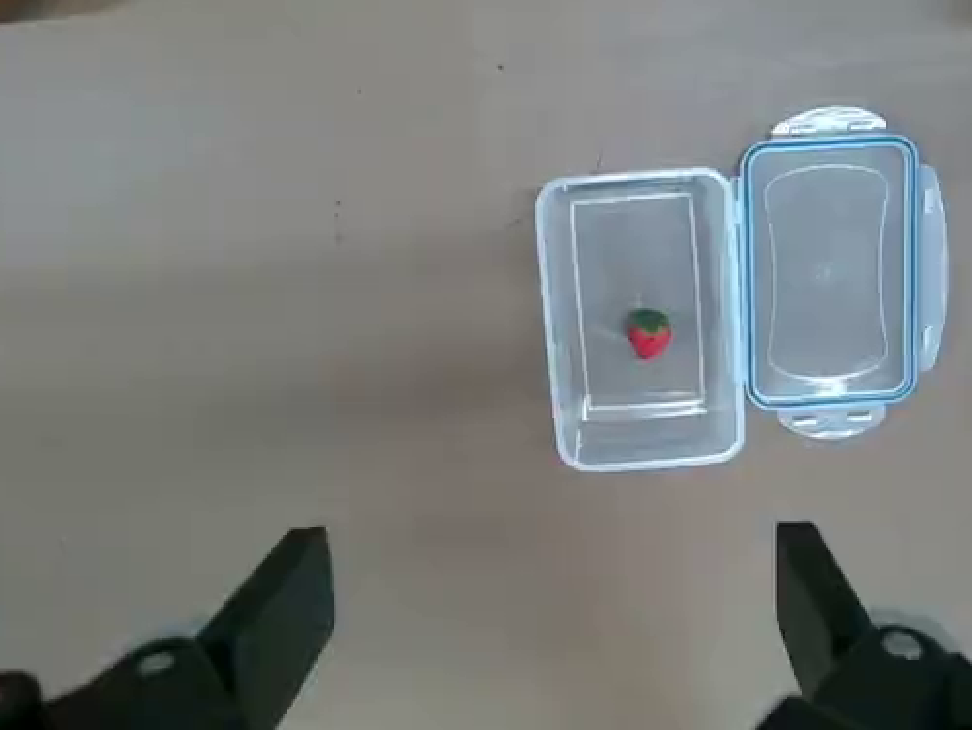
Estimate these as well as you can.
Does the strawberry @ <647, 334> appear on the right-hand side relative to the gripper? (Y/N) Y
Distance from the jaw tips to the strawberry @ <647, 334> along the approach axis in cm? No need to be exact. Reply in plain English. 39 centimetres along the approach axis.
